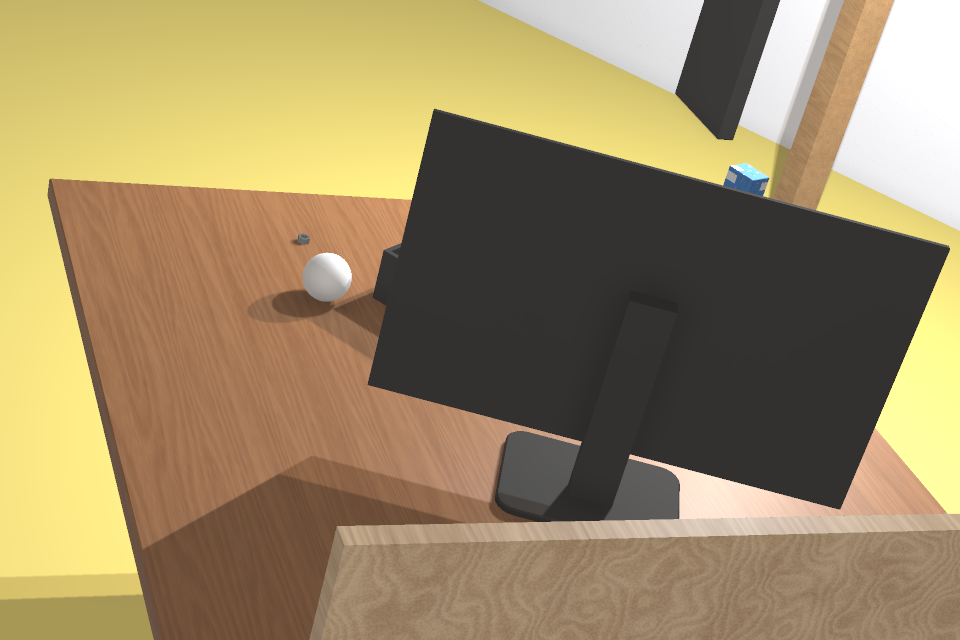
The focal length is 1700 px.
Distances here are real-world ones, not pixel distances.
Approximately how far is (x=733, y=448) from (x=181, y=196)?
3.005 feet

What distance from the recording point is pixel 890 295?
6.096 ft

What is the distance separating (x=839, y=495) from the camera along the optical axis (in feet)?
6.520

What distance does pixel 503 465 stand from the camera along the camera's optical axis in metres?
2.022

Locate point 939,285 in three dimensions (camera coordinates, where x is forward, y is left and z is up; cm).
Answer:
(434.5, -117.4, 8.8)

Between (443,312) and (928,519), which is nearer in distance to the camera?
(928,519)

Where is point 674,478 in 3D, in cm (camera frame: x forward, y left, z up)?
(208.5, -23.9, -19.4)

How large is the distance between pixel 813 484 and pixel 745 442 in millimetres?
98

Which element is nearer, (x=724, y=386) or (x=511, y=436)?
(x=724, y=386)

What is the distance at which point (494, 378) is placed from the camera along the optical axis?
1.965 m

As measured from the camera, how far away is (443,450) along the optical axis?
203.7cm

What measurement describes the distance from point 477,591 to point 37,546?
65.71 inches

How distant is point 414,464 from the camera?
1998 mm

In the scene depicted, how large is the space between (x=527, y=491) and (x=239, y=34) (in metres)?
2.963

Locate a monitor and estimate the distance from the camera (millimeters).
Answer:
[643, 324], 1880 millimeters

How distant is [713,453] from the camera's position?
6.495ft

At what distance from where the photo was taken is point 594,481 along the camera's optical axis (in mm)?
1985
